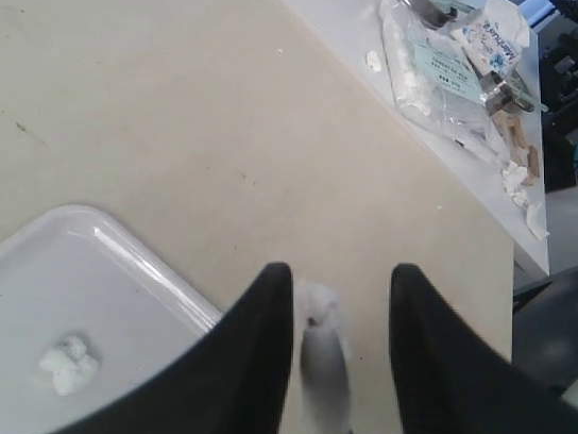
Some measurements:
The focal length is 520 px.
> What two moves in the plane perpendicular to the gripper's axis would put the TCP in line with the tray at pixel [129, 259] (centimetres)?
Left by 14.6 cm and down by 11.8 cm.
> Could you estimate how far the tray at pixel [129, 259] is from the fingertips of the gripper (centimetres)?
28.4 cm.
